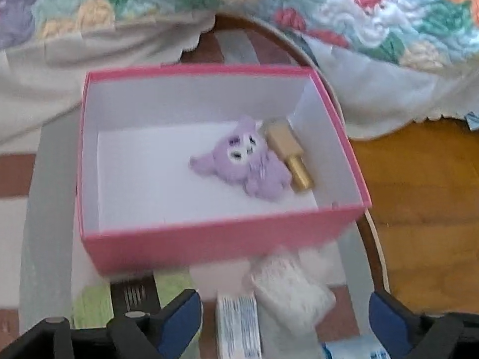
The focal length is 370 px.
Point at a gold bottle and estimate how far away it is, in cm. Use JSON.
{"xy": [291, 157], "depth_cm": 46.7}
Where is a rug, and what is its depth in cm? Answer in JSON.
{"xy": [6, 251], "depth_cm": 32.9}
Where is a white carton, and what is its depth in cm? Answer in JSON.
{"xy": [239, 333], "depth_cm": 35.3}
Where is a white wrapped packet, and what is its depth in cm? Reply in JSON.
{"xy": [293, 286], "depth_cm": 39.0}
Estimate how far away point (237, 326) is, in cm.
35.7
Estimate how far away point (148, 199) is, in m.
0.412
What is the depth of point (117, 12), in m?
0.374
